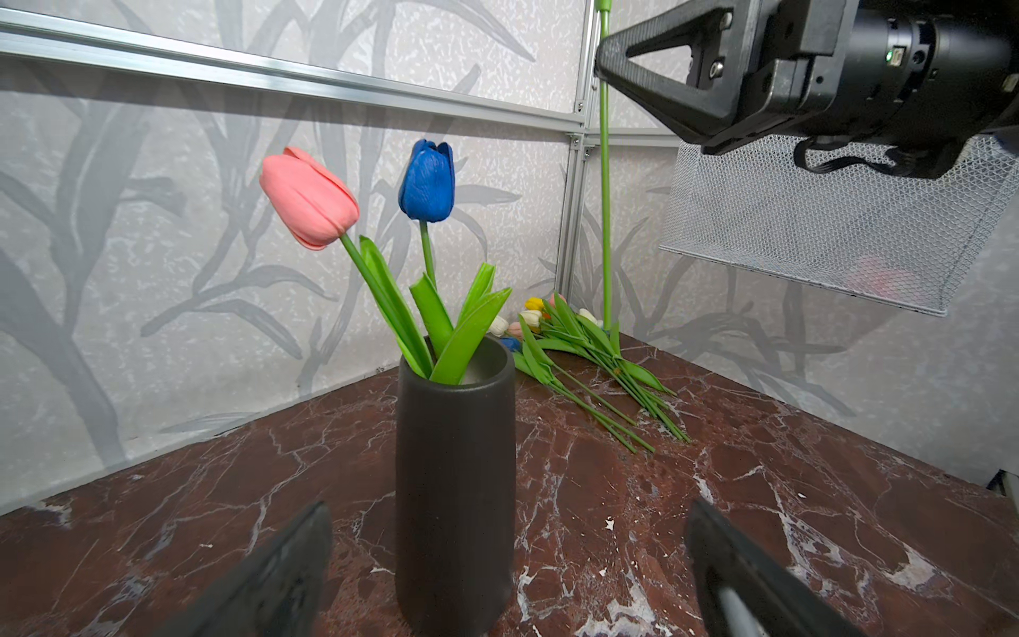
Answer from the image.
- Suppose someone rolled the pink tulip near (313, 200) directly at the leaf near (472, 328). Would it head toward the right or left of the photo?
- Right
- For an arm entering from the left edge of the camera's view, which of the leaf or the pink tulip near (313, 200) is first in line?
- The pink tulip
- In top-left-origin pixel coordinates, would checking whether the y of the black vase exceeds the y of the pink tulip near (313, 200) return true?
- Yes
